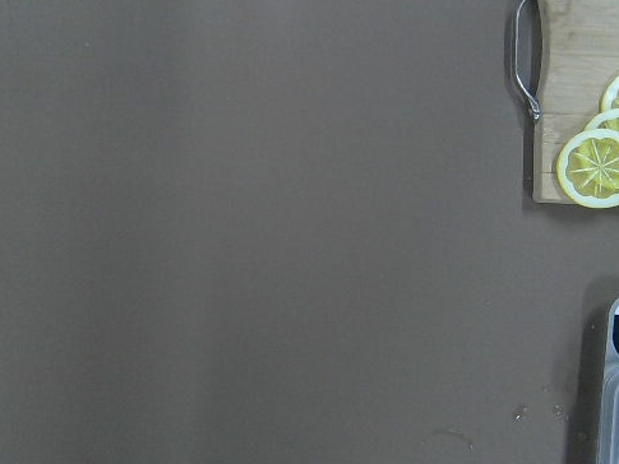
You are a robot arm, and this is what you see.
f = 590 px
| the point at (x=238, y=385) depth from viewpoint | 0.44 meters. |
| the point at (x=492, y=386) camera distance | 0.44 meters. |
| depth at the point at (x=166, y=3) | 0.46 meters. |
